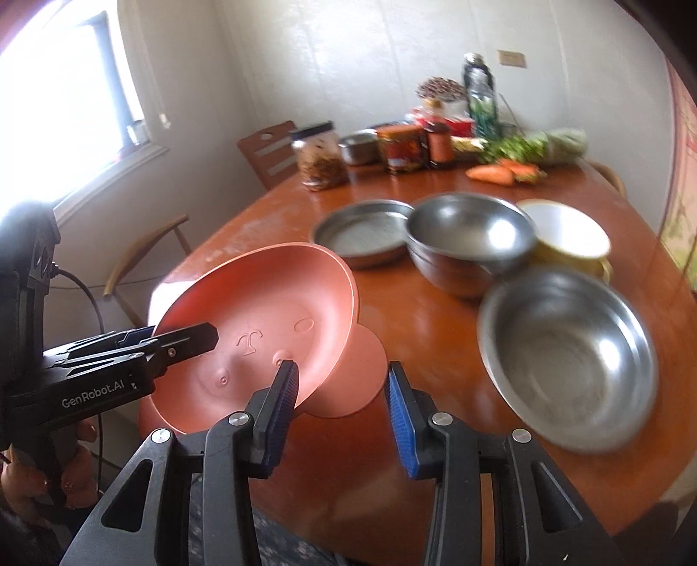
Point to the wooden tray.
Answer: I don't see a wooden tray.
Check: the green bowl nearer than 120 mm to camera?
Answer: The camera can't see the green bowl from here.
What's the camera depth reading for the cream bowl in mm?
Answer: 222 mm.
